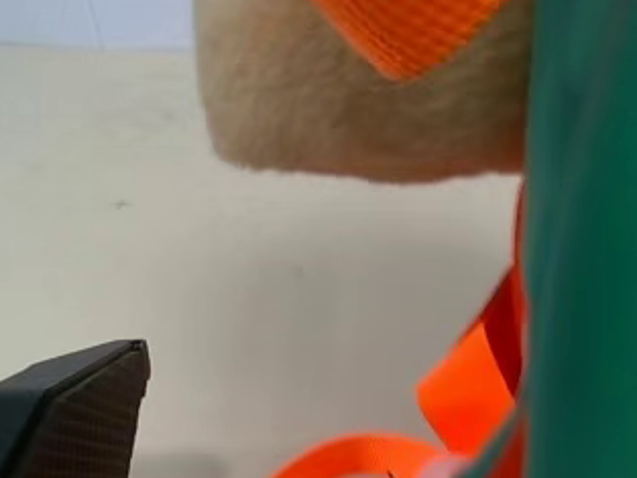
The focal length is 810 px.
Of point x=381, y=112 and point x=58, y=379, the lower depth value goes to point x=58, y=379.
The z-distance from the camera to point x=371, y=137 is 11.2 cm.
Point x=442, y=131 is at a depth of 10.9 cm.
In this photo, of point x=121, y=464 and point x=635, y=350, the more distant one is point x=121, y=464.
From the look of it, point x=631, y=304 is 6.1 cm from the camera.
